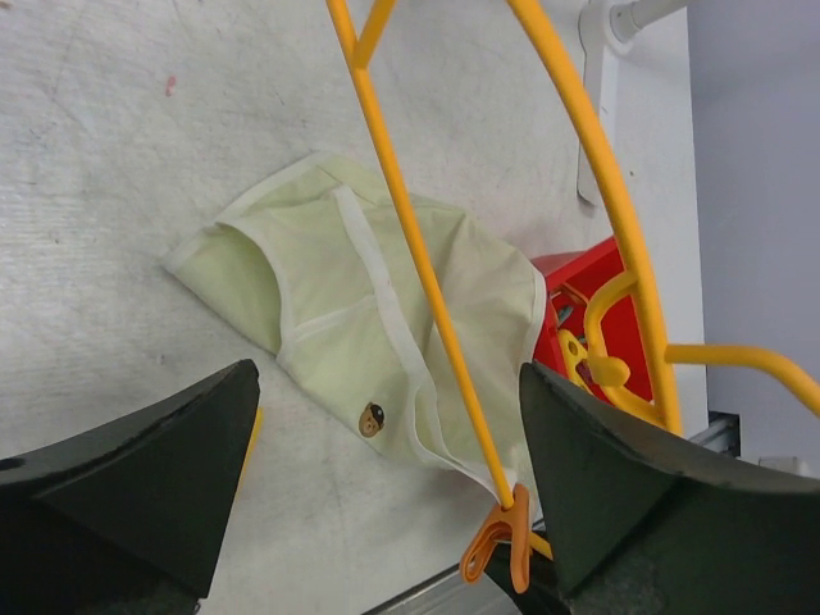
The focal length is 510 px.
**Question:** A curtain drawn sideways across the camera's view hides the orange clothespin at (520, 542) sooner than the pale cream underwear at (373, 314). Was it drawn from the right or left?
**Answer:** right

**Question:** In the camera view, does sliding the orange clothespin at (520, 542) toward the pale cream underwear at (373, 314) mean moving it left or right?
**Answer:** left

